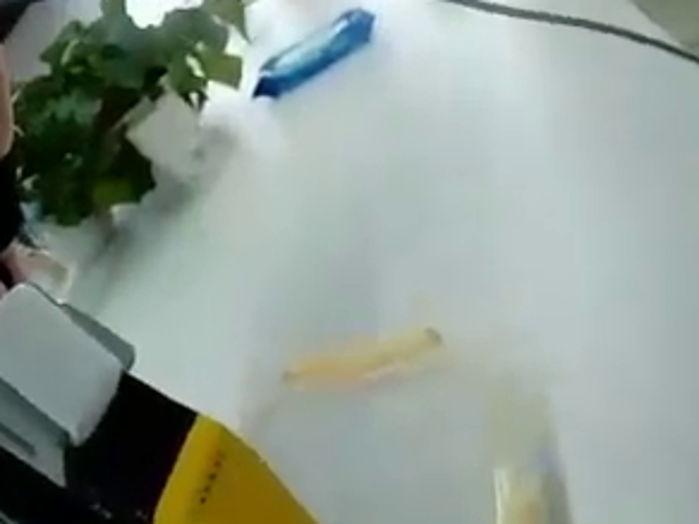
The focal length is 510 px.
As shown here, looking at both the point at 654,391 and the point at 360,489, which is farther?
the point at 360,489

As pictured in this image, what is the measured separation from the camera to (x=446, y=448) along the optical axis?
0.215 metres

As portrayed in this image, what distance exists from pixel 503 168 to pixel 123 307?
0.430 metres

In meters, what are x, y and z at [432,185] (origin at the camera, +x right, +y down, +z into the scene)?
(0.055, -0.053, 0.345)

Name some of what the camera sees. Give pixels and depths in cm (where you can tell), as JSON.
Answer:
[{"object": "potted plant", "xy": [120, 96], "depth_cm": 52.4}, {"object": "black cable", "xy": [647, 41]}]

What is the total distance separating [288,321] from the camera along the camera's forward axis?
0.338 m

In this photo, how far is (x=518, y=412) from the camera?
0.206 meters

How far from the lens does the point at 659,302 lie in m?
0.199

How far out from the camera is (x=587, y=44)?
372 millimetres

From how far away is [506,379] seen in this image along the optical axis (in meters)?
0.220

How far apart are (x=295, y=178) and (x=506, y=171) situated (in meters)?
0.213

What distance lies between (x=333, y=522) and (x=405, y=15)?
2.060 ft

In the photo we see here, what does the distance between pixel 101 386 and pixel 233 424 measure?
0.763 feet

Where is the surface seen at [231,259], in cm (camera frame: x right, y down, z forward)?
(-10.4, -0.5, 44.0)

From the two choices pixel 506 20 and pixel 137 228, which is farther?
pixel 137 228

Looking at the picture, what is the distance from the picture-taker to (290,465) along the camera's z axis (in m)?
0.261

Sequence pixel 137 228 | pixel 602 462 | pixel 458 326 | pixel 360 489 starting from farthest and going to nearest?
pixel 137 228 → pixel 458 326 → pixel 360 489 → pixel 602 462

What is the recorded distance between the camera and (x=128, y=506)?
0.294ft
